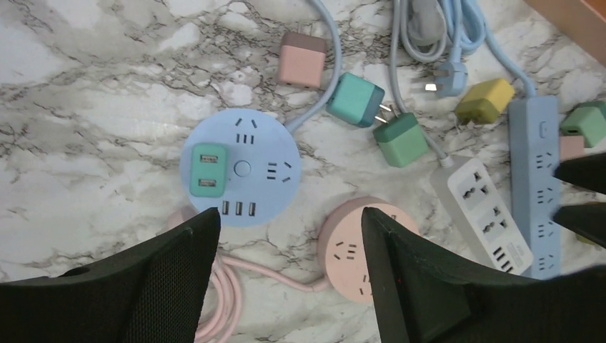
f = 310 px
Operator: Would a depth camera at this viewpoint give the dark teal plug adapter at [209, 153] a lesser depth reading than the white power strip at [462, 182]?
Robot: yes
Operator: Suppose a life-size photo of the round blue power socket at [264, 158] is scaled to the real-world size of the dark teal plug adapter. Does it get reduced?
Robot: yes
Operator: Suppose a detector swapped the horizontal pixel positions of the dark teal plug adapter and the white power strip, with x growing rightward. Would the x-value it gives the dark teal plug adapter be too large or too small?
Robot: too large
Operator: After a horizontal flip of the image, would the white power strip sit on the left side of the round blue power socket?
Robot: yes
Operator: Would the claim that the round blue power socket is smaller than the dark teal plug adapter be incorrect for the real objects?
Robot: yes
Operator: Which side should I shove the dark teal plug adapter from, right or left, so it slides out of the frame across the more distant side edge?
Robot: left
